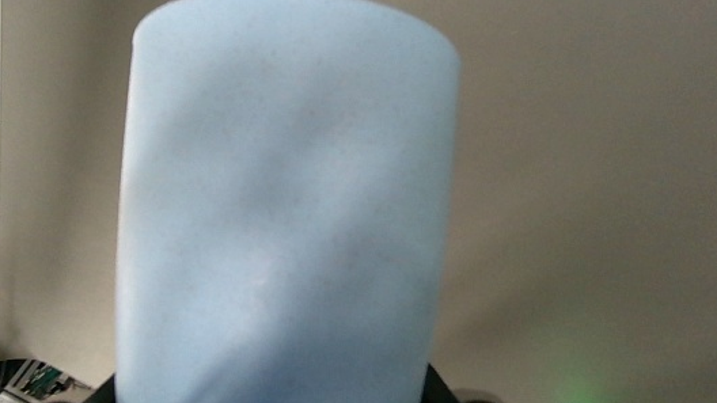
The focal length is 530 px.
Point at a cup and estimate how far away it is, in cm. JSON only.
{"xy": [289, 240], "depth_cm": 8.6}
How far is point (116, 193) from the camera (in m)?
0.699
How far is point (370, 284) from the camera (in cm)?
9.0
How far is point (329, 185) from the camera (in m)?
0.086
